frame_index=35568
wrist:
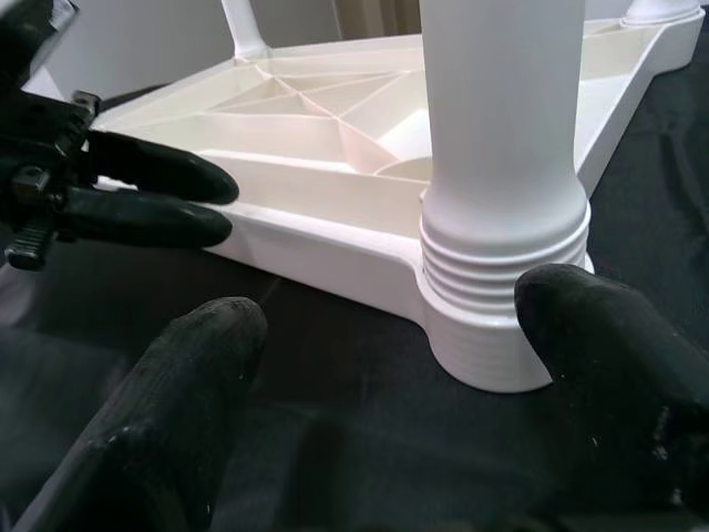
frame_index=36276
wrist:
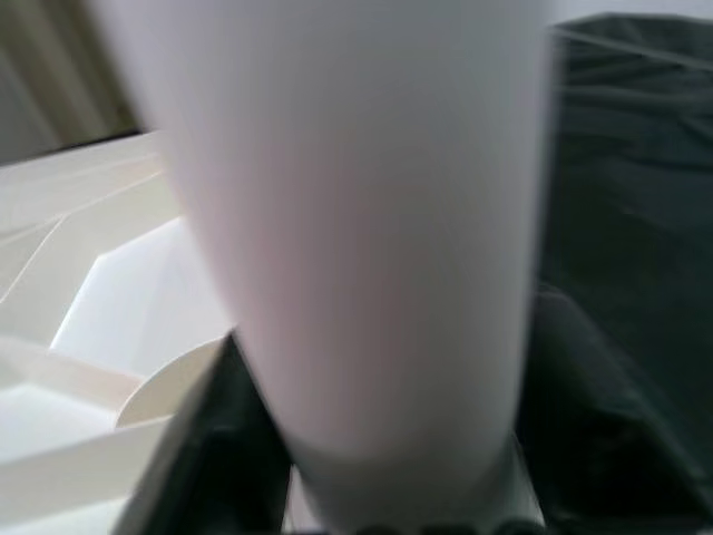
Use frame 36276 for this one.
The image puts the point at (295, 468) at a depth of 66 millimetres.
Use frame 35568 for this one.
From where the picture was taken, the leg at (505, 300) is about 122 millimetres away.
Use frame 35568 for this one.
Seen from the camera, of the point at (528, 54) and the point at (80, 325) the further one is the point at (80, 325).
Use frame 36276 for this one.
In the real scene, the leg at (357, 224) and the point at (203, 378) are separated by 33 millimetres, point to point.
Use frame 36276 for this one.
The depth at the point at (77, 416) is 179 millimetres.
